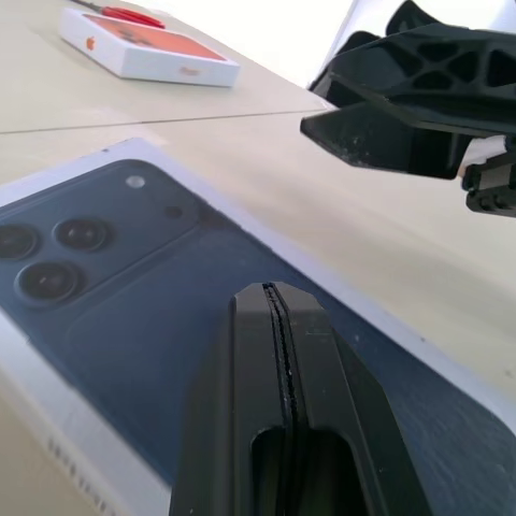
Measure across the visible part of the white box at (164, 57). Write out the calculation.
True size ~ 19.3 cm
Edges: (60, 34), (236, 74)
Apparent size = sqrt((236 - 60)**2 + (74 - 34)**2) = 180 px
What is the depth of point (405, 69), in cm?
11.1
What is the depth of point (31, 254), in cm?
13.1
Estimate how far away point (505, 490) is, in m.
0.109
